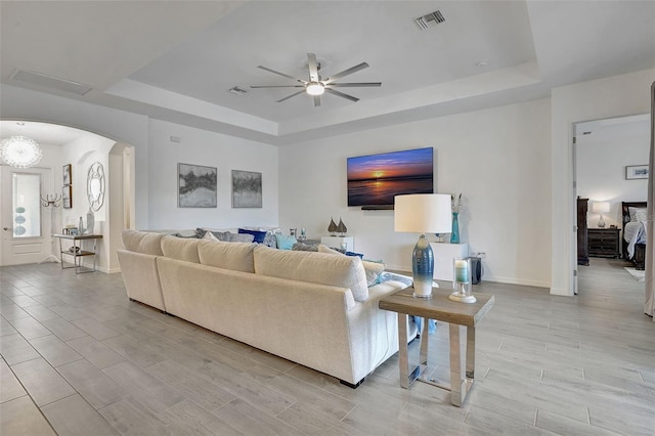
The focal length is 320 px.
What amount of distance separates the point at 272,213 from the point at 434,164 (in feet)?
13.4

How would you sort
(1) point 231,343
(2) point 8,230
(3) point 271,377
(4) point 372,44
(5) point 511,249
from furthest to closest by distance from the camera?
(2) point 8,230 > (5) point 511,249 > (4) point 372,44 > (1) point 231,343 > (3) point 271,377

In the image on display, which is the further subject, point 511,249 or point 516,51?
point 511,249

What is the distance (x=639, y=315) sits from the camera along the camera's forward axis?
3480mm

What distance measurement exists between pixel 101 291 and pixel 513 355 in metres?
5.28

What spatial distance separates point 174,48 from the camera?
12.5 ft

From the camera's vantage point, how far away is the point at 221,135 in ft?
22.6

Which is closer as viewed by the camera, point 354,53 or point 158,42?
point 158,42

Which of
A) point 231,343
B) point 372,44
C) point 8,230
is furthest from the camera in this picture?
point 8,230

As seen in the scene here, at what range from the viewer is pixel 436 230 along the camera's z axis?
6.87ft

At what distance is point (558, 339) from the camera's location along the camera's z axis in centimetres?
290

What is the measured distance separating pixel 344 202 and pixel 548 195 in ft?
12.0

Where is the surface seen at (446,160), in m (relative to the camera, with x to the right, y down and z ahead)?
(2.07, -1.01, 5.62)

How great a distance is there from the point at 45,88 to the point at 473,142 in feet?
20.5

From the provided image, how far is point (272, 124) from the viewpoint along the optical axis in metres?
6.93

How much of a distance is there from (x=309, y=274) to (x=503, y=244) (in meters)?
4.11

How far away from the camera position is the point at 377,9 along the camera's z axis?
3.08m

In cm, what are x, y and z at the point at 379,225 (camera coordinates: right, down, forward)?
(104, 15, 649)

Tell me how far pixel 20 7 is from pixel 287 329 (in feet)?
10.9

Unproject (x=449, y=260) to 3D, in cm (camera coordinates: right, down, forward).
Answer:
(195, 68, 517)

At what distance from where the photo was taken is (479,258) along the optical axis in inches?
201

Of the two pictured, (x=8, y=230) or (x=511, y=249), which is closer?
(x=511, y=249)

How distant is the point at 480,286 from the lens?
4.92 m
